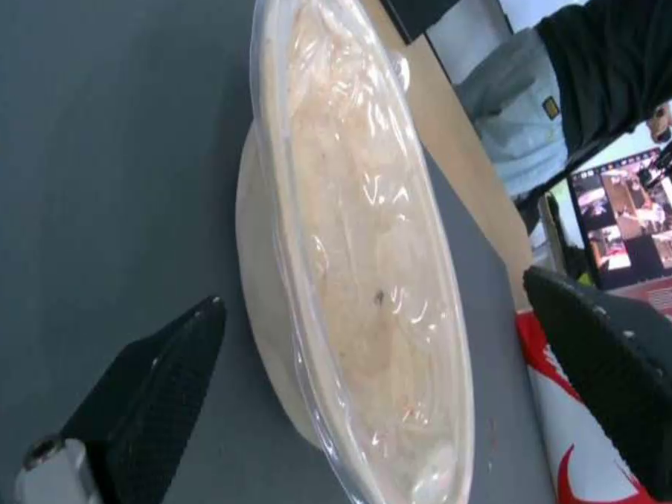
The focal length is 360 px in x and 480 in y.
**Would you say the bowl at pixel (364, 285) sits under 30 centimeters away from the camera? Yes or no?**
Yes.

**I want to know how far the bowl at pixel (364, 285) is from the spot at (522, 44). In centimeters, please.**
120.6 centimeters.

**Estimate how far from the lens the spot at (164, 41) is. In centimeters, please.**
17.9 centimeters.

**Which has the larger depth value, the spot at (151, 487) or the spot at (56, 96)?**
The spot at (56, 96).

**Using depth, how far is the spot at (181, 429) from the spot at (98, 51)? In centimeters, please.**
12.8 centimeters.

**For this image, determine the depth of the spot at (98, 51). In centimeters, please.**
15.1 centimeters.

**What's the as-the-crow-flies distance from the spot at (164, 41) to the spot at (151, 487)? In centimeters, please.**
16.0 centimeters.

**which of the spot at (181, 429) and the spot at (522, 44) does the camera see from farther away**
The spot at (522, 44).

